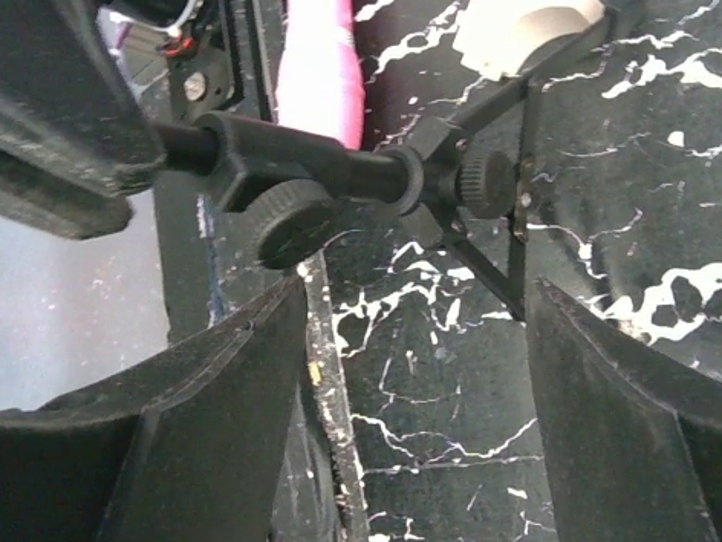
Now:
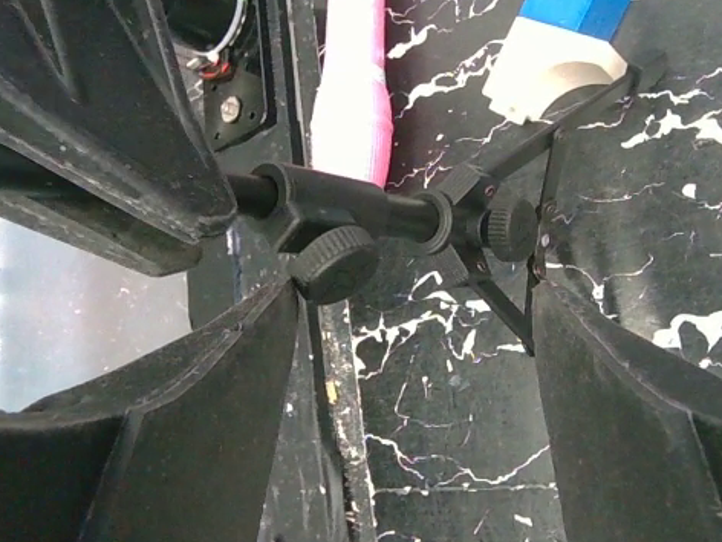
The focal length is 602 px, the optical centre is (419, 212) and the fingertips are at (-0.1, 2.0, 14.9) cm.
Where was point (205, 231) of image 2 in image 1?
[125, 181]
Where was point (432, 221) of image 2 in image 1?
[400, 178]
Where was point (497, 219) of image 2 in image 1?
[471, 173]
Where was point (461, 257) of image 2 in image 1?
[435, 217]
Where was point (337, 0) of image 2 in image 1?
out of view
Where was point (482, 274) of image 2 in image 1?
[458, 234]
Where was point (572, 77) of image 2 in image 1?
[548, 27]
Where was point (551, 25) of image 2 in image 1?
out of view
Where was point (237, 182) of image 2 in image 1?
[171, 134]
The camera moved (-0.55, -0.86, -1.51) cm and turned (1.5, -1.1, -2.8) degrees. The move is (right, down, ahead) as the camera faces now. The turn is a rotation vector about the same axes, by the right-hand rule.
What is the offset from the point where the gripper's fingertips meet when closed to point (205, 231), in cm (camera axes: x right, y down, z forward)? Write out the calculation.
In image 1: (125, 181)
Lens distortion: small
With the camera's turn undone = (125, 181) rotated by (-1.5, 1.1, 2.8) degrees = (141, 183)
Disparity in x = 141 - 205 = -64 px
Pixels from centre = 141 - 419 = -278 px
Depth = (focal length * move right - pixels from centre * move ahead) / disparity = (602 * (-0.55) - (-278) * (-1.51)) / (-64) = (-331.1 - 419.78) / (-64) = -750.88 / (-64) = 11.7 cm
Right of the camera = (x - centre x) * depth / focal length = (205 - 419) * 11.7 / 602 = -4.2 cm
Down from the camera = (y - centre y) * depth / focal length = (231 - 212) * 11.7 / 602 = 0.4 cm
Offset = (right, down, depth) - fingertips = (-4.2, 0.4, 11.7) - (-0.1, 2.0, 14.9) = (-4.1, -1.6, -3.2) cm
Between the fingers? no
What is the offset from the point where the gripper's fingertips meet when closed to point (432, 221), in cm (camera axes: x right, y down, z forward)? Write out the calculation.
In image 1: (400, 178)
Lens distortion: small
With the camera's turn undone = (400, 178) rotated by (-1.5, 1.1, 2.8) degrees = (413, 193)
Disparity in y = 193 - 221 = -28 px
Pixels from centre = 193 - 212 = -19 px
Depth = (focal length * move down - pixels from centre * move ahead) / disparity = (602 * (-0.86) - (-19) * (-1.51)) / (-28) = (-517.72 - 28.69) / (-28) = -546.41 / (-28) = 19.5 cm
Right of the camera = (x - centre x) * depth / focal length = (432 - 419) * 19.5 / 602 = 0.4 cm
Down from the camera = (y - centre y) * depth / focal length = (221 - 212) * 19.5 / 602 = 0.3 cm
Offset = (right, down, depth) - fingertips = (0.4, 0.3, 19.5) - (-0.1, 2.0, 14.9) = (0.5, -1.7, 4.6) cm
Between the fingers? no
